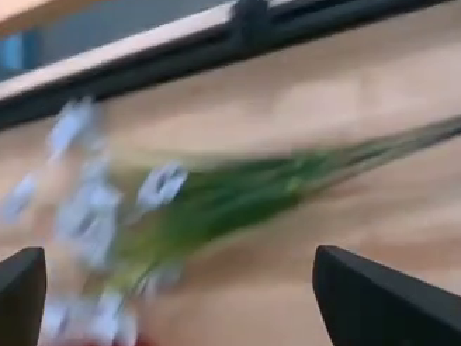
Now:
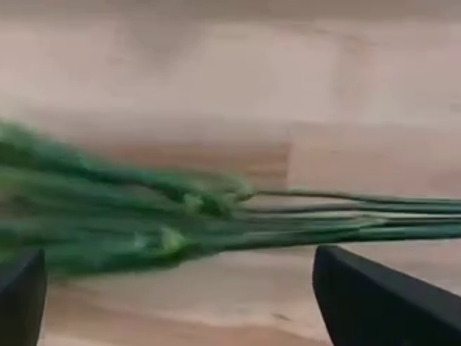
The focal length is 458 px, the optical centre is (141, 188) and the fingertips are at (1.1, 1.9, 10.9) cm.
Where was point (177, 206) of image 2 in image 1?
[291, 167]
